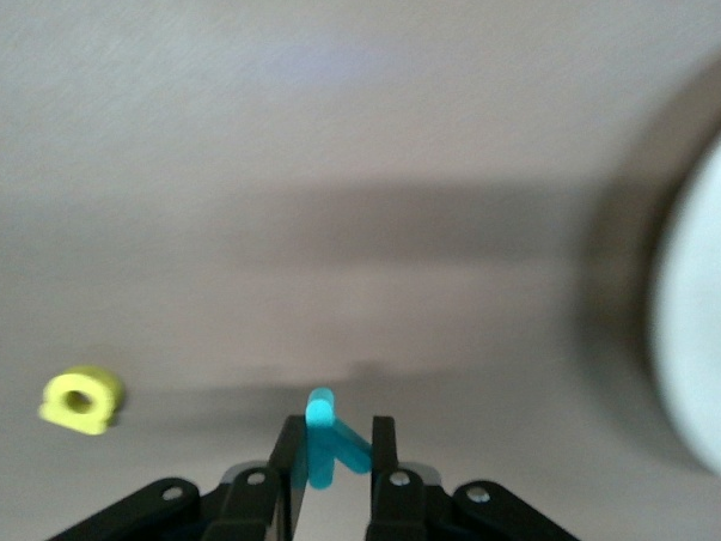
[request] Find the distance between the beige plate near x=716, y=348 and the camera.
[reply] 18.4 cm
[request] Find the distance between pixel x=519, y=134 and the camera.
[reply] 16.7 cm
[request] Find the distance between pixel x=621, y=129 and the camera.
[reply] 16.6 cm
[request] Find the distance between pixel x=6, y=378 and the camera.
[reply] 18.8 cm
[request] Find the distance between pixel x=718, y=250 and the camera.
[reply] 17.2 cm
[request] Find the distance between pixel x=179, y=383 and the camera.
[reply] 19.0 cm
